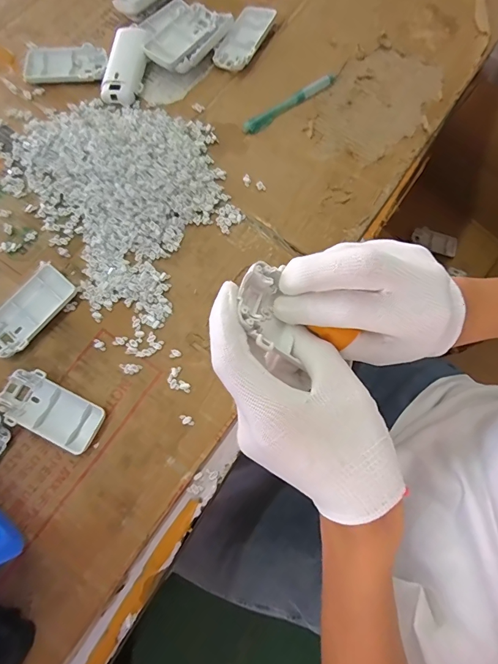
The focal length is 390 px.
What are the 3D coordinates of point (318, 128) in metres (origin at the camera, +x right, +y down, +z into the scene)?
(0.079, -0.233, 0.449)

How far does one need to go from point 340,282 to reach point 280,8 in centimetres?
47.1

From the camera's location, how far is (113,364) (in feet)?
1.254

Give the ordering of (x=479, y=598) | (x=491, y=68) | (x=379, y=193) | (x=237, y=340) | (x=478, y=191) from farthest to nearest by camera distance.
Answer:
(x=478, y=191)
(x=491, y=68)
(x=379, y=193)
(x=479, y=598)
(x=237, y=340)

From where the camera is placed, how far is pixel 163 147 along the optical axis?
1.368ft

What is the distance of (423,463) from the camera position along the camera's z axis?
1.332 feet

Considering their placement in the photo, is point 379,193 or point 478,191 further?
point 478,191

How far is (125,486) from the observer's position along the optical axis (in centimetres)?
35.5

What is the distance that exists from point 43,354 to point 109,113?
280 millimetres

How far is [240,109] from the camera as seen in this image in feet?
1.499

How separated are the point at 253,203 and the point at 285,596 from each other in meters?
0.454

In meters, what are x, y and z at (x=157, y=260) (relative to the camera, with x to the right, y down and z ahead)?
(-0.095, -0.074, 0.408)

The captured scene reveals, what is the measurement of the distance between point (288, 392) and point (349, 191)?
0.993 feet

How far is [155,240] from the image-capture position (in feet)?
1.333

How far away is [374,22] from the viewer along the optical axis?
485mm

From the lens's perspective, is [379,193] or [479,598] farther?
[379,193]

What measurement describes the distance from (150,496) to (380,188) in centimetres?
39.2

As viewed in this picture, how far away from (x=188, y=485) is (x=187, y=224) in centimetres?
26.0

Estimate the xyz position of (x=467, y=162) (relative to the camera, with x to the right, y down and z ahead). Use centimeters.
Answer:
(40.7, -31.5, 73.4)

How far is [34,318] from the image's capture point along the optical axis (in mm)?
383

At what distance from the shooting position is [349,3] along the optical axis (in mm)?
496

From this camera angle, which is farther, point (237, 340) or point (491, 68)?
point (491, 68)

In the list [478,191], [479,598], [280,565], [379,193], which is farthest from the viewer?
[478,191]
